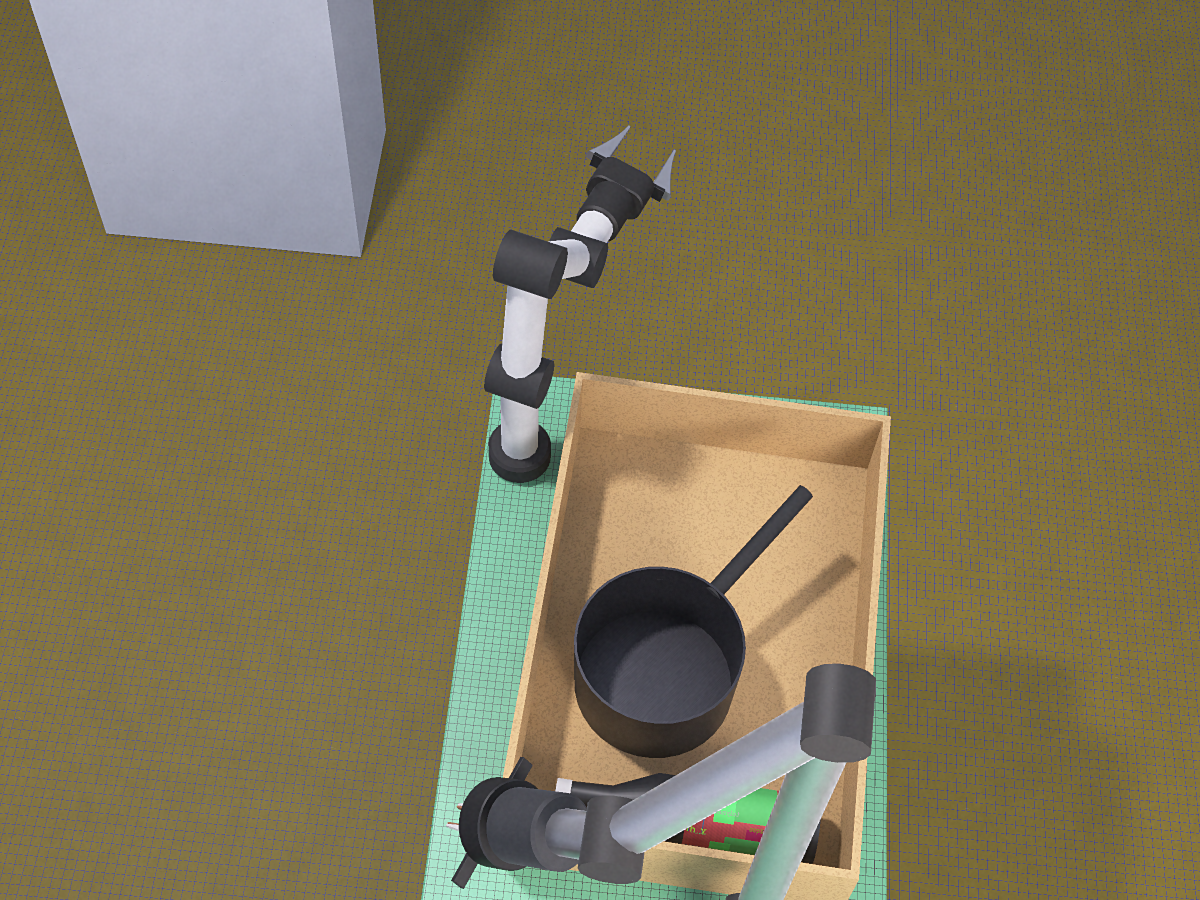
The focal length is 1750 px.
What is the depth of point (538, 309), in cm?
200.9
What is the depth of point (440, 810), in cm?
203.8
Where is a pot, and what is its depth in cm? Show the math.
Pixel: (666, 651)
Edges: (611, 579), (743, 630)
Apparent span = √((743 - 611)² + (630 - 579)²) = 142 px
Real span ≈ 16.7 cm
Distance from the camera = focal length · real span / apparent span = 1750 · 16.7 / 142 = 205.8 cm
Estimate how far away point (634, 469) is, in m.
2.28
